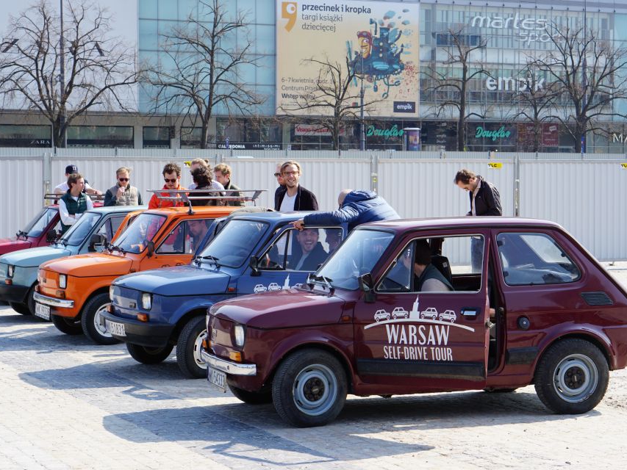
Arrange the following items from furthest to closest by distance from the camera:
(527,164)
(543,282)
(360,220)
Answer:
1. (527,164)
2. (360,220)
3. (543,282)

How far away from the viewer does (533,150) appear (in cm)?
8012

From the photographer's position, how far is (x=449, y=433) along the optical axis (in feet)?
25.4

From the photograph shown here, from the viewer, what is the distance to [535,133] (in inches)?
3002

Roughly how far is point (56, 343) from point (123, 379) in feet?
9.58

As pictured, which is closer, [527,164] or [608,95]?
[527,164]

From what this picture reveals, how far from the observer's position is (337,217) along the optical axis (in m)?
10.2

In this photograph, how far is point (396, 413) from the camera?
8495mm

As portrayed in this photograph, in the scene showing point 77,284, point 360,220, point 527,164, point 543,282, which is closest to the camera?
point 543,282

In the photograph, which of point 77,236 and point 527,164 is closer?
point 77,236

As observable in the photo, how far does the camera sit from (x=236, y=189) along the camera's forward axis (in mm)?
14330

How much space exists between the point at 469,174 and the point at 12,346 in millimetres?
5797

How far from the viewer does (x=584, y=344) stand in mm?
8289

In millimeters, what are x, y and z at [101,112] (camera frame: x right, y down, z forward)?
(-13855, -7983, 68308)

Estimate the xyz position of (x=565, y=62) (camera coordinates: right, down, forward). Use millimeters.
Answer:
(16262, -11120, 67991)

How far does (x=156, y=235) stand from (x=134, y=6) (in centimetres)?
6062

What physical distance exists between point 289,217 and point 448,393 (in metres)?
2.45

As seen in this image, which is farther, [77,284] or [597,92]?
[597,92]

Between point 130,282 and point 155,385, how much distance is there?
4.02 feet

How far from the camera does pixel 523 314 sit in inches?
320

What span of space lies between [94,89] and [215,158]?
140ft

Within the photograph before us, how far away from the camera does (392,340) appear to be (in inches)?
311

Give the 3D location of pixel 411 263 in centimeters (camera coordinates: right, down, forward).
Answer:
(76, 22, 807)
